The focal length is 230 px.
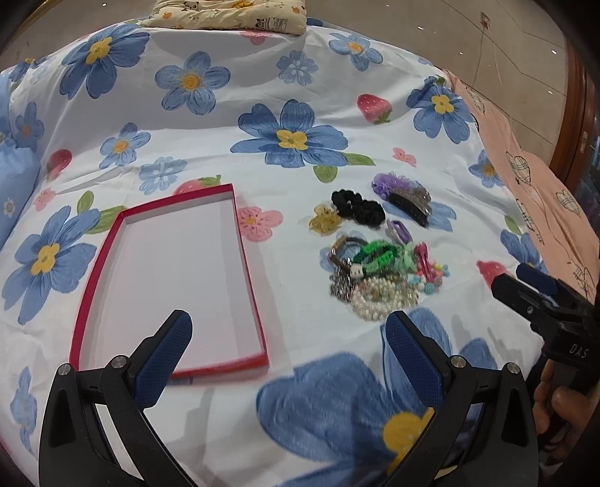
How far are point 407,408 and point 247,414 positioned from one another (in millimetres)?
132

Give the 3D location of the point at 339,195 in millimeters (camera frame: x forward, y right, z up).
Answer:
(345, 78, 79)

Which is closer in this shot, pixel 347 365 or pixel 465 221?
pixel 347 365

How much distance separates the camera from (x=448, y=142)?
1.759 ft

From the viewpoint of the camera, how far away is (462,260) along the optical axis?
289mm

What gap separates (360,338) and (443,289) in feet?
0.476

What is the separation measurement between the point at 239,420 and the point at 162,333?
10.1cm

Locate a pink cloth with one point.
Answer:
[525, 180]

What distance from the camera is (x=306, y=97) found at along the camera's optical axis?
0.528 metres

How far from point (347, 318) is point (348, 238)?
0.115 metres

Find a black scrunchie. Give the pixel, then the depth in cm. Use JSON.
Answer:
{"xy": [356, 206], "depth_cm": 34.4}

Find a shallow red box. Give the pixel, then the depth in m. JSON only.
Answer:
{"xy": [240, 362], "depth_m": 0.160}

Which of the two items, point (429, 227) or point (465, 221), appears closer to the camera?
point (429, 227)

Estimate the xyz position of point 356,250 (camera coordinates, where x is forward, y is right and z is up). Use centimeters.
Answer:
(30.1, 9.0, -0.6)

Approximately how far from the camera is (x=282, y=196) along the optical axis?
0.375 metres

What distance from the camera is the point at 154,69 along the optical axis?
0.352m

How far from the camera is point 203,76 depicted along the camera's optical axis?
0.419 m

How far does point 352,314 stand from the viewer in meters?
0.229

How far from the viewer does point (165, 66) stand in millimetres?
361

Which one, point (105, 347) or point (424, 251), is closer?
point (105, 347)
